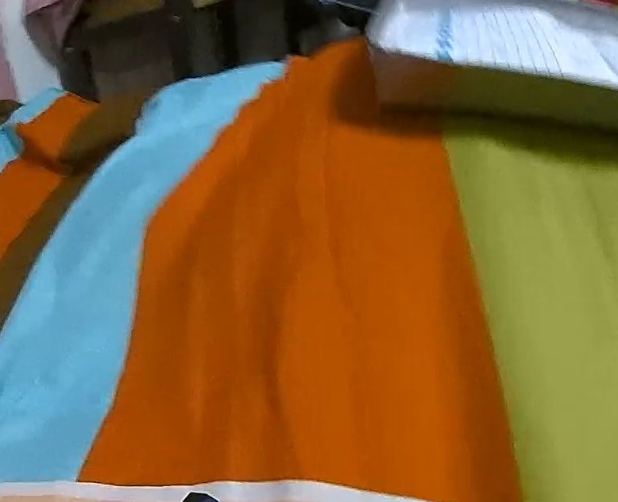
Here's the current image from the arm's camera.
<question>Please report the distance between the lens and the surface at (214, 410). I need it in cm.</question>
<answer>20.4 cm</answer>
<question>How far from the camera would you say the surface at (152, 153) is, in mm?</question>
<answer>406 mm</answer>
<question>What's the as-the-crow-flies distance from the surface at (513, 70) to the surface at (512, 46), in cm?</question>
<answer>11.9 cm</answer>
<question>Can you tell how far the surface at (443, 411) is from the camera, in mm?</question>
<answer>173 mm</answer>
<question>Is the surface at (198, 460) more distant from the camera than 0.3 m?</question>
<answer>no</answer>
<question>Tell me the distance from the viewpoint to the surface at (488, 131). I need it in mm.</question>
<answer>261 mm</answer>
